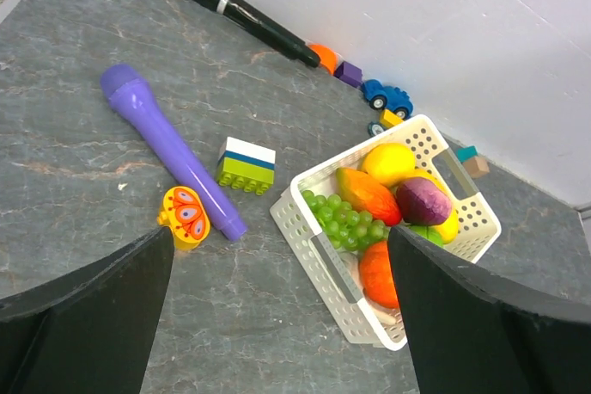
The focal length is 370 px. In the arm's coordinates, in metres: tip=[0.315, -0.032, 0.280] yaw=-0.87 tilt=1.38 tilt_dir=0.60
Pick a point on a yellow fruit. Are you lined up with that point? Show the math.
Yellow fruit: at (389, 162)
Where the gripper would land if it went straight down: (160, 322)
Offset right in the image ≈ 0.270 m
Offset up in the image ≈ 0.219 m
Image right, in the arm's axes = (cos(yaw), sin(yaw)) = (cos(-0.87), sin(-0.87)) = (0.645, -0.764)
Image up, in the arm's axes = (-sin(yaw), cos(yaw)) = (0.764, 0.645)
Move = offset right · image right + offset up · image up = 0.270 · (0.645, -0.764) + 0.219 · (0.764, 0.645) = (0.341, -0.065) m
Target = tip + move = (0.315, -0.032) + (0.341, -0.065) = (0.656, -0.097) m
Distance to move = √(0.341² + (-0.065)²) = 0.347 m
Lined up (within 0.02 m)? 0.347 ≥ 0.02, so no
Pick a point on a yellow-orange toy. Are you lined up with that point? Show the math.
Yellow-orange toy: at (181, 215)
Where the gripper would land if it went straight down: (160, 322)
Offset right in the image ≈ 0.001 m
Offset up in the image ≈ 0.101 m
Image right, in the arm's axes = (cos(yaw), sin(yaw)) = (cos(-0.87), sin(-0.87)) = (0.645, -0.764)
Image up, in the arm's axes = (-sin(yaw), cos(yaw)) = (0.764, 0.645)
Move = offset right · image right + offset up · image up = 0.001 · (0.645, -0.764) + 0.101 · (0.764, 0.645) = (0.078, 0.064) m
Target = tip + move = (0.315, -0.032) + (0.078, 0.064) = (0.393, 0.032) m
Distance to move = √(0.078² + 0.064²) = 0.101 m
Lined up (within 0.02 m)? 0.101 ≥ 0.02, so no
